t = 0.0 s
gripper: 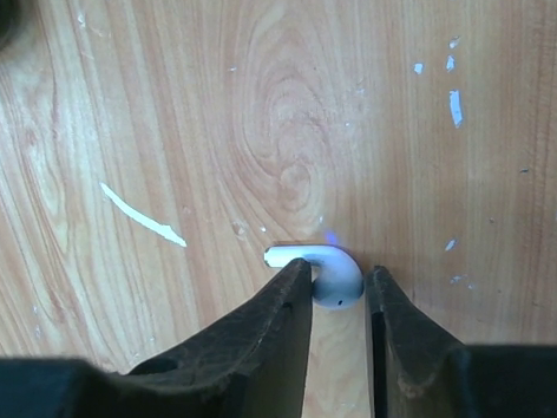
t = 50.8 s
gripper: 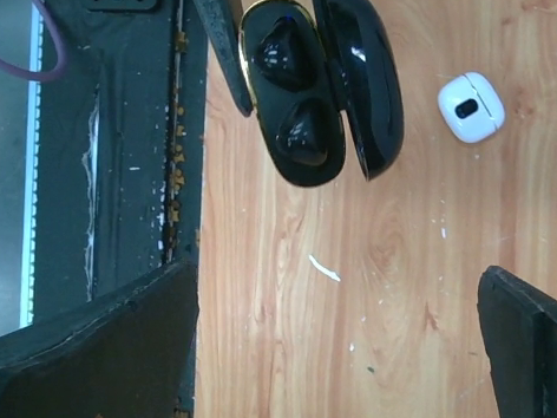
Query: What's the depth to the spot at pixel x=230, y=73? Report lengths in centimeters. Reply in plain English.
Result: In camera coordinates, the spot at pixel x=230, y=73 has a depth of 15.1 cm.
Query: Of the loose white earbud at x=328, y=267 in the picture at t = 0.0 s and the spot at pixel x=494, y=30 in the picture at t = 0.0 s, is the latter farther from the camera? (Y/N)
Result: N
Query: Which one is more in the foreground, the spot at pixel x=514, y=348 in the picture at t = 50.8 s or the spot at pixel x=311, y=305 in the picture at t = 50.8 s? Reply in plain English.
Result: Looking at the spot at pixel x=514, y=348 in the picture at t = 50.8 s and the spot at pixel x=311, y=305 in the picture at t = 50.8 s, what sits nearer the lens is the spot at pixel x=514, y=348 in the picture at t = 50.8 s.
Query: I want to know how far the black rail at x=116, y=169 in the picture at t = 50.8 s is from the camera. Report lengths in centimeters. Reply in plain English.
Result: Relative to the camera, the black rail at x=116, y=169 in the picture at t = 50.8 s sits at a depth of 47.7 cm.
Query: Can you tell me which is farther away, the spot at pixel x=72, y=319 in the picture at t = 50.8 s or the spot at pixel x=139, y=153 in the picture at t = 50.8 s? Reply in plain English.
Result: Comparing how far the spot at pixel x=72, y=319 in the picture at t = 50.8 s and the spot at pixel x=139, y=153 in the picture at t = 50.8 s are from the camera, the farther is the spot at pixel x=139, y=153 in the picture at t = 50.8 s.
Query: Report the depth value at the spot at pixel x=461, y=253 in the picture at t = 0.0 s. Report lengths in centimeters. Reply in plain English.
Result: The estimated depth of the spot at pixel x=461, y=253 in the picture at t = 0.0 s from the camera is 13.4 cm.
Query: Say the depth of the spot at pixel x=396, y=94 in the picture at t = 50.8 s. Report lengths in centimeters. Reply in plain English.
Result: The spot at pixel x=396, y=94 in the picture at t = 50.8 s appears at a camera distance of 12.6 cm.
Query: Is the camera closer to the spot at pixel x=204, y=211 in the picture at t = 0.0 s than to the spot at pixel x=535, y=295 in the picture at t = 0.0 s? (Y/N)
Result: N
